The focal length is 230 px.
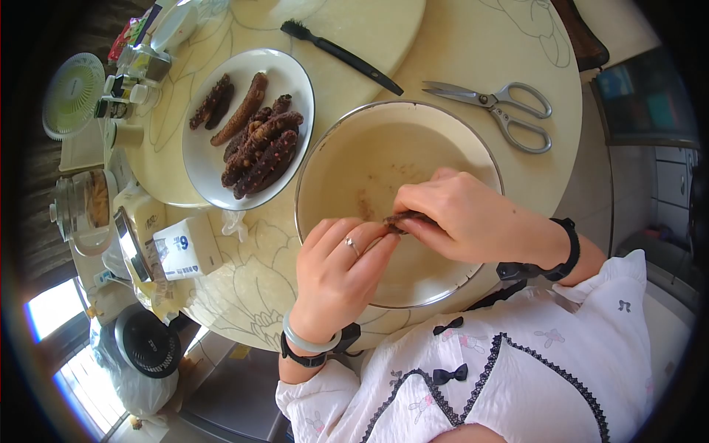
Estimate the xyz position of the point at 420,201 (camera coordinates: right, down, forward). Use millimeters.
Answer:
(46, -13, 176)

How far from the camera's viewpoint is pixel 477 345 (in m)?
0.191

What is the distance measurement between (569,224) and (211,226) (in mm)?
495

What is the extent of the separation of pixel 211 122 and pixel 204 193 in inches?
3.64

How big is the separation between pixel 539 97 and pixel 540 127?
0.047 meters

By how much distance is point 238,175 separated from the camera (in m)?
0.204

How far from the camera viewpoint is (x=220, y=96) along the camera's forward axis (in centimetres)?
20.5

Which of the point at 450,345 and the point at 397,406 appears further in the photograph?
the point at 450,345

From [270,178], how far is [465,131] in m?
0.200

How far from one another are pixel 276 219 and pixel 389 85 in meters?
0.227

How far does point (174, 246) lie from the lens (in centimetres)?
26.7

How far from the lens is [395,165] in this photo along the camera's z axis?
264mm

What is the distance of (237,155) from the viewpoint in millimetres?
197

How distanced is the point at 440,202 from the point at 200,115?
0.928ft

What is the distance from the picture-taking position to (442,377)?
17.8 cm

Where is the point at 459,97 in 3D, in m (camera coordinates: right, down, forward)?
(0.124, -0.154, 0.241)

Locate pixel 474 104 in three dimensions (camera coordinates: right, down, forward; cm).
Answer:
(14.6, -14.8, 24.4)

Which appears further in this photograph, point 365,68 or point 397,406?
point 365,68

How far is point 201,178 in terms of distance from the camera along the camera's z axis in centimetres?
22.7

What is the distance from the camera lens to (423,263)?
0.267 metres
